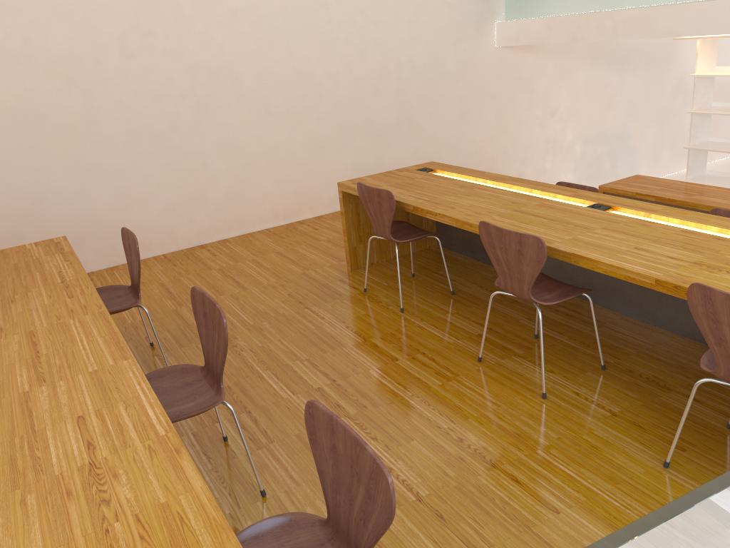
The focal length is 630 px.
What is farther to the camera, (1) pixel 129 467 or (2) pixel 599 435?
(2) pixel 599 435

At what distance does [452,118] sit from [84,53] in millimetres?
3304

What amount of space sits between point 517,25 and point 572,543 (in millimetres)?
5130

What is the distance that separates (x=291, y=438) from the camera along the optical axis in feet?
8.32

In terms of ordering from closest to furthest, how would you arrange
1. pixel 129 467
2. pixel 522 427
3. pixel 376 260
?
pixel 129 467, pixel 522 427, pixel 376 260

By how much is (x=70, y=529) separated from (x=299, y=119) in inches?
175

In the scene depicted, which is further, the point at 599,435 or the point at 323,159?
the point at 323,159

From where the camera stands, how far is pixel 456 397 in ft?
8.86

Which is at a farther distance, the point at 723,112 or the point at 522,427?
the point at 723,112

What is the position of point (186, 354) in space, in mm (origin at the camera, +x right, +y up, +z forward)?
(-942, -423, 3334)

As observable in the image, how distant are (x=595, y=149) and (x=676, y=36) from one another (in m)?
2.74

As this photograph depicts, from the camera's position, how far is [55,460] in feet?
4.96

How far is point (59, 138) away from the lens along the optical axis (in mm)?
4466

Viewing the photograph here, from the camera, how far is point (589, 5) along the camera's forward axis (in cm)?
529

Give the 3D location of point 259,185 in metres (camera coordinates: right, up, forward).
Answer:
(-0.89, 0.75, 5.32)

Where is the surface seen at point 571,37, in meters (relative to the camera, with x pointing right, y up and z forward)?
(1.76, 2.02, 5.40)

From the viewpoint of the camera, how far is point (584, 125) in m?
7.10

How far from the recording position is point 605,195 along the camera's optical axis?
3183mm

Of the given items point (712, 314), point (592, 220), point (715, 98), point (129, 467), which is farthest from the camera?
point (715, 98)

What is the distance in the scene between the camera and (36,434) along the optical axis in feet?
5.34

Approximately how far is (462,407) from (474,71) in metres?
4.38

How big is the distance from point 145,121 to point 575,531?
409 cm

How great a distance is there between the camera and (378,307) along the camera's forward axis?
3.66 m
